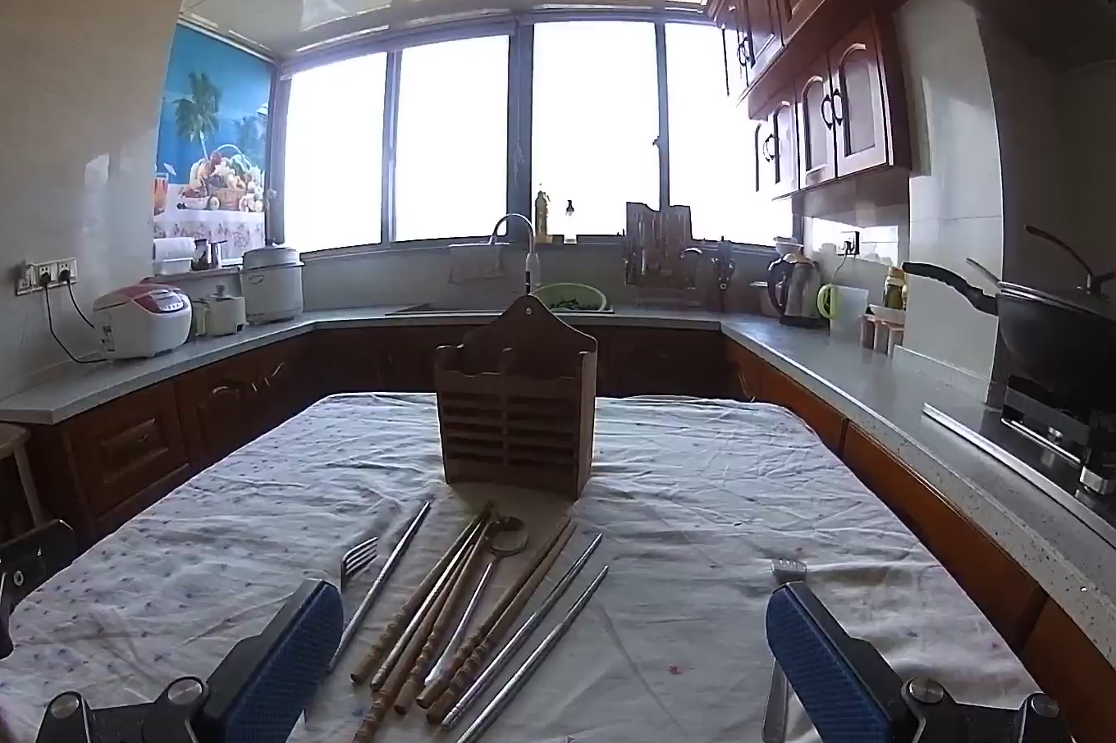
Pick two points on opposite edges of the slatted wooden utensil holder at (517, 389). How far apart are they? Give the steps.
Actual size ≈ 19.1 cm
Edge pixels: (508, 484), (519, 297)
Size in the image = √((519 − 508)² + (484 − 297)²) = 187 px
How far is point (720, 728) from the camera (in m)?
0.22
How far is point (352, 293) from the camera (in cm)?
222.6
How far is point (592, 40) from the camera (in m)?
1.89
